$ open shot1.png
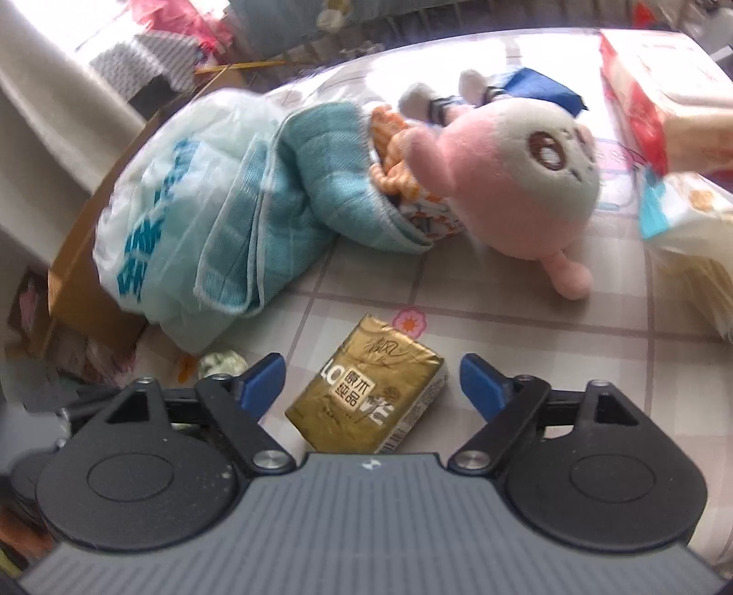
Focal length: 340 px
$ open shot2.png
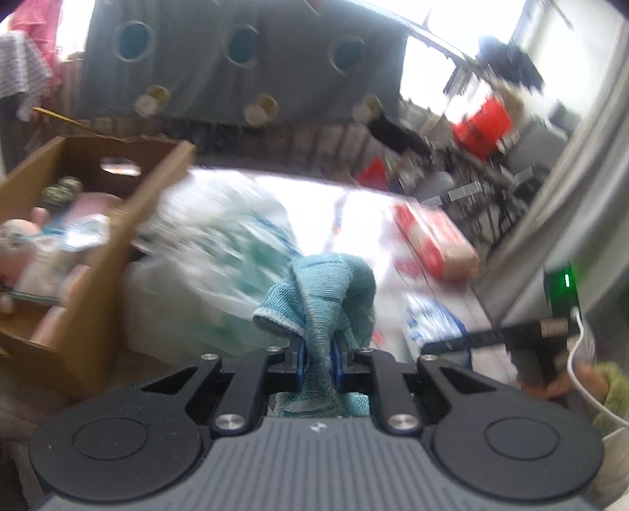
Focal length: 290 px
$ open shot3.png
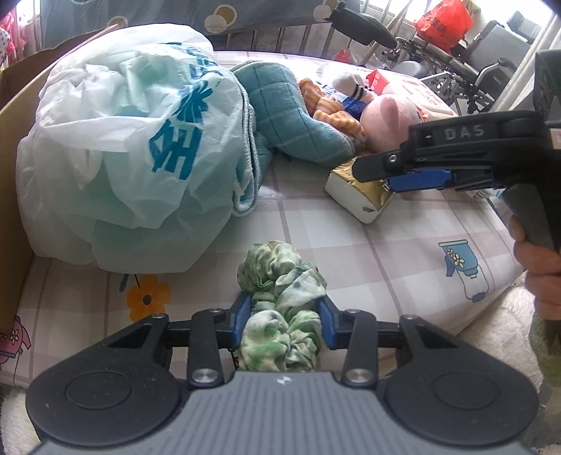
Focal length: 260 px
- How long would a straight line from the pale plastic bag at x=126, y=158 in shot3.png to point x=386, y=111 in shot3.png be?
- ~23 cm
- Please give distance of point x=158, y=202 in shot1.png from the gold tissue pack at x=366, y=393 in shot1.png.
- ~17 cm
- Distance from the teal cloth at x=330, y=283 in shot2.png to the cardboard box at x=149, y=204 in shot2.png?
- ~25 cm
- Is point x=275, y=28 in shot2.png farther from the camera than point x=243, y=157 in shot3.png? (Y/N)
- Y
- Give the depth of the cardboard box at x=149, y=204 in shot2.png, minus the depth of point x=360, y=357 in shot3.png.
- 22 cm
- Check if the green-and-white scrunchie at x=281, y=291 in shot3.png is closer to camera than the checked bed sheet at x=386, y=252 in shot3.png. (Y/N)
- Y
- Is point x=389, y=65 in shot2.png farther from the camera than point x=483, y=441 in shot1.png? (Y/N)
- Y
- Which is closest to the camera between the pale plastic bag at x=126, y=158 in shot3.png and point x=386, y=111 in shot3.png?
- the pale plastic bag at x=126, y=158 in shot3.png
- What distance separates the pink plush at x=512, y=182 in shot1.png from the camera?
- ~13 cm
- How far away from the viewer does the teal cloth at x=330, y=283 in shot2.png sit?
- ~15 cm
